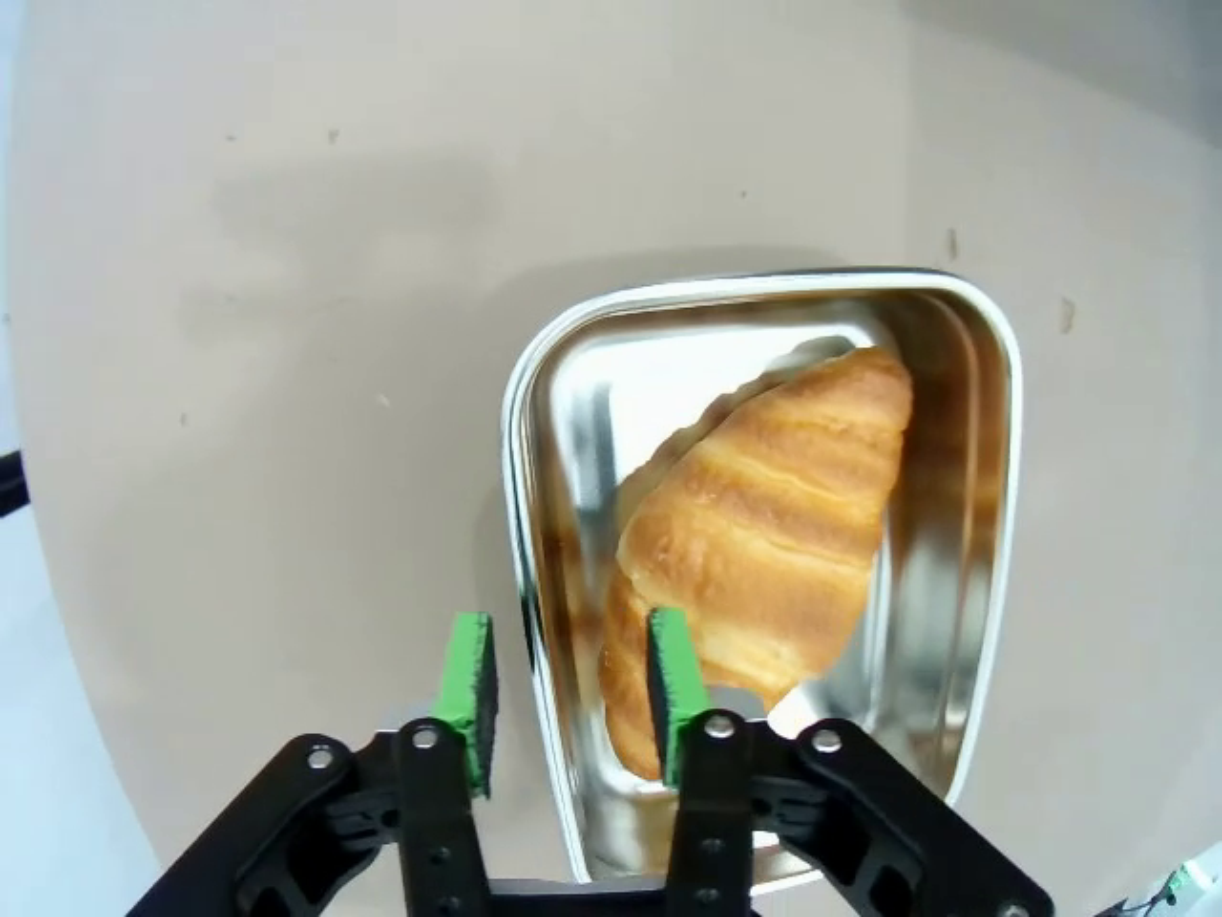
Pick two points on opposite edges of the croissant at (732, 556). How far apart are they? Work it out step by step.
Physical size ≈ 6.9 cm
Edges: (621, 531), (869, 587)
Apparent size = √((869 - 621)² + (587 - 531)²) = 254 px
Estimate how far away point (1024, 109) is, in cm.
18.3
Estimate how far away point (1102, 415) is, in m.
0.216
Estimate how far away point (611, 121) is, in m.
0.179
